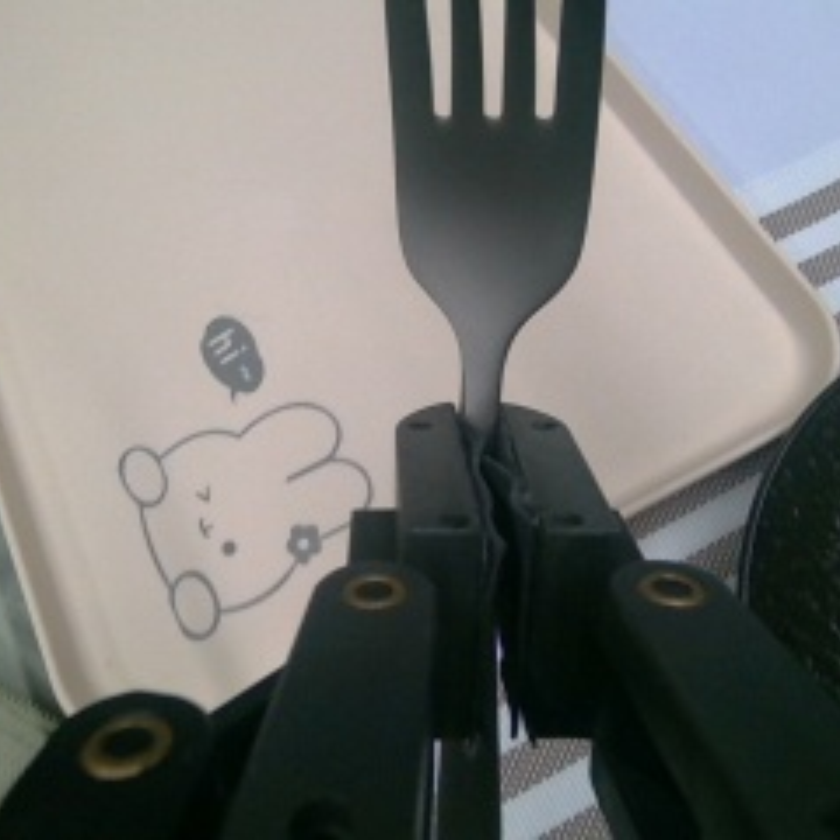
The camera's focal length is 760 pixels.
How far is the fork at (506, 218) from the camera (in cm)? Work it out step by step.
True size: about 2.4 cm
Opposite edges: (400, 218), (586, 218)
Apparent size = 586 - 400 = 186 px
Distance from the camera = focal length * true size / apparent size = 760 * 2.4 / 186 = 9.8 cm
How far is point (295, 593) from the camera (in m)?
0.235
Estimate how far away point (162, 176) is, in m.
0.296
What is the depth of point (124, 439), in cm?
25.6
